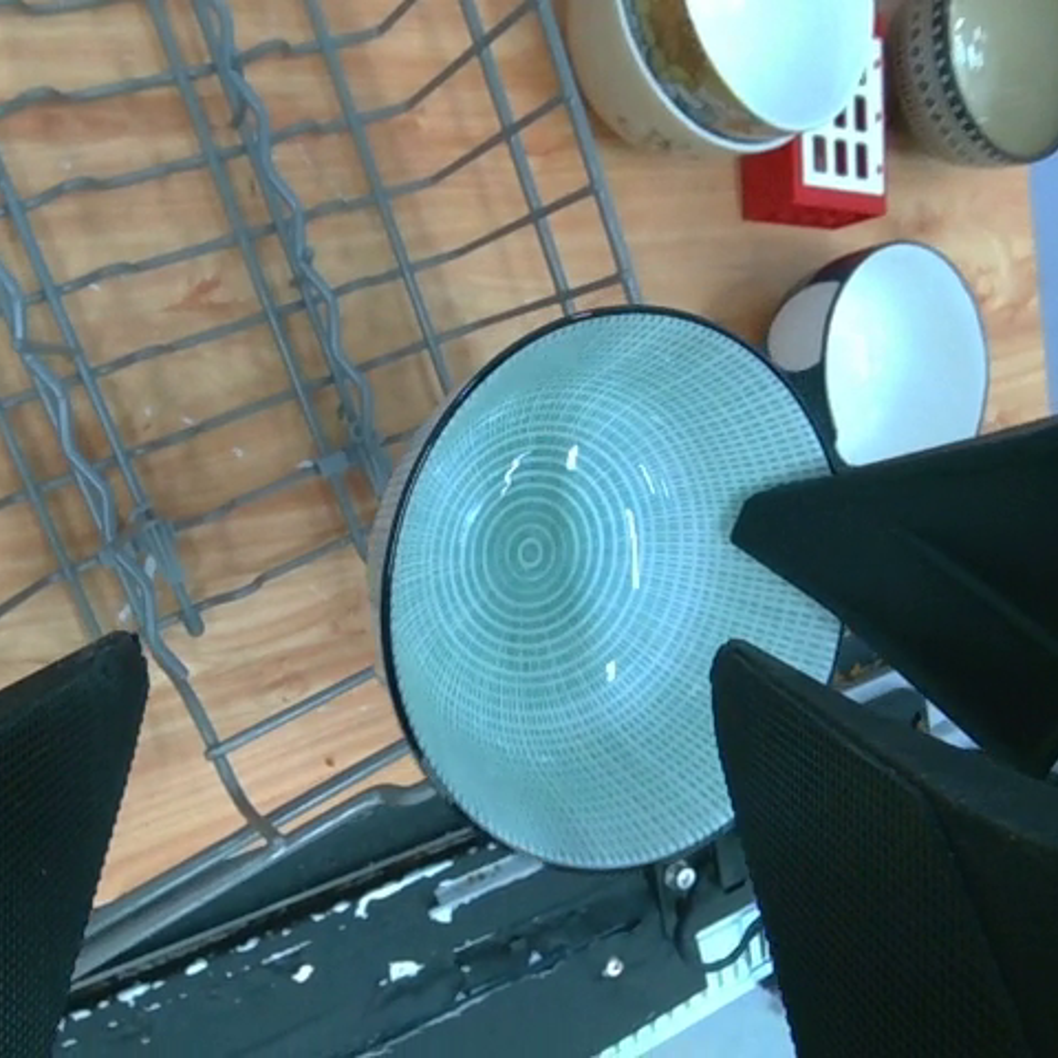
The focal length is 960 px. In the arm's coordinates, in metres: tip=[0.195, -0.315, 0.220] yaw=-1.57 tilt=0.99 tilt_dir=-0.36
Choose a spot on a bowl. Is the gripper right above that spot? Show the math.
Bowl: at (569, 585)
Where the gripper would land: (378, 647)
Gap right in the picture ≈ 0.067 m
Gap up in the picture ≈ 0.010 m
Picture right, in the arm's axes = (cos(yaw), sin(yaw)) = (cos(-1.57), sin(-1.57)) = (0.001, -1.000)
Picture up, in the arm's axes = (-sin(yaw), cos(yaw)) = (1.000, 0.001)
Move = gap right · picture right + gap up · picture up = 0.067 · (0.001, -1.000) + 0.010 · (1.000, 0.001) = (0.010, -0.067) m
New position = tip + move = (0.195, -0.315) + (0.010, -0.067) = (0.205, -0.382) m
Distance to move = √(0.010² + (-0.067)²) = 0.068 m
Lined up (within 0.02 m)? 0.068 ≥ 0.02, so no
